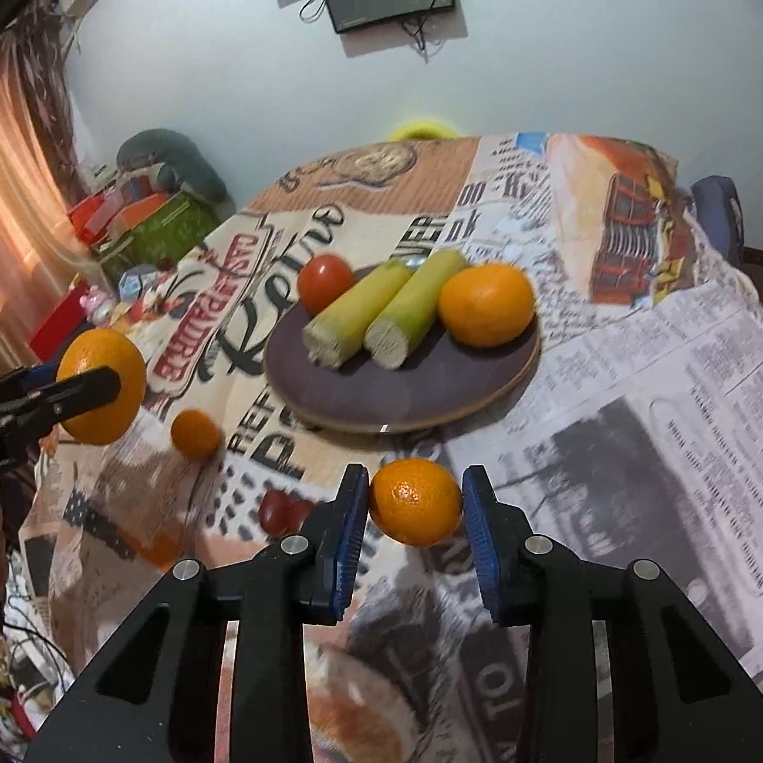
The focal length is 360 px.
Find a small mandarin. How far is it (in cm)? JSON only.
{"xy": [416, 500], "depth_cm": 10.8}
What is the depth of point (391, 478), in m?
0.113
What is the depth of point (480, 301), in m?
0.207
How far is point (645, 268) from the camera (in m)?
0.254
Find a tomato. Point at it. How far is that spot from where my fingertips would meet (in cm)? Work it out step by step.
Where the fingertips would meet: pixel (415, 488), depth: about 12.9 cm
Tomato: pixel (326, 284), depth: about 25.8 cm
Forward = object depth - fingertip depth = 25.8 - 12.9 = 12.9 cm
Right of the fingertips: about -6.5 cm
Down from the fingertips: about -11.4 cm
Total distance = sqrt(forward^2 + right^2 + down^2) = sqrt(12.9^2 + (-6.5)^2 + (-11.4)^2) = 18.4 cm
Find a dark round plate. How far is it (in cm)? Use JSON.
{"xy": [364, 400], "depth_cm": 21.8}
